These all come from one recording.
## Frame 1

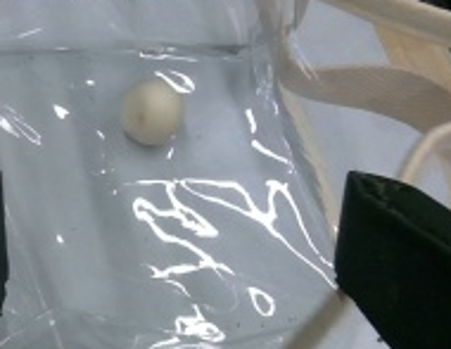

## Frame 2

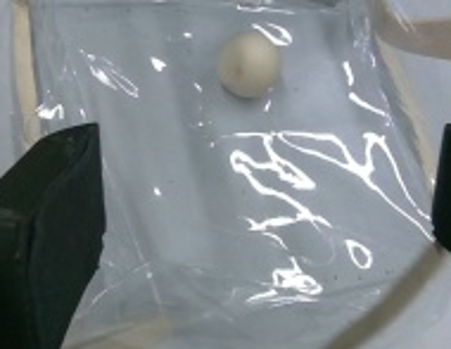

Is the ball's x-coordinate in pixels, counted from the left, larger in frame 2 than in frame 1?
yes
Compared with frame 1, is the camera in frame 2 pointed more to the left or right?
left
